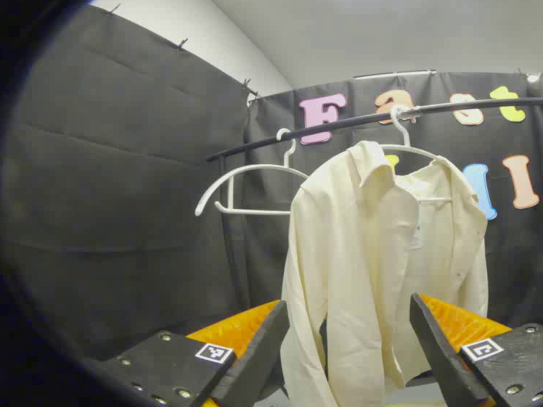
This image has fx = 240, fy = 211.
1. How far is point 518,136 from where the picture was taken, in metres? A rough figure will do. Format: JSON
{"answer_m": 0.56}
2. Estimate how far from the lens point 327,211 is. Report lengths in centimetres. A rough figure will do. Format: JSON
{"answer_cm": 30}
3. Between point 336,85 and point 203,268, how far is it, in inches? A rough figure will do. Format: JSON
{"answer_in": 54}
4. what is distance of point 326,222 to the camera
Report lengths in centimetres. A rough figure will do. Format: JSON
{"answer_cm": 30}
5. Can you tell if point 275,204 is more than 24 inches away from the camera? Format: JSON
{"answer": true}
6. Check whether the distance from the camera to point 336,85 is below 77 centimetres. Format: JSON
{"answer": false}
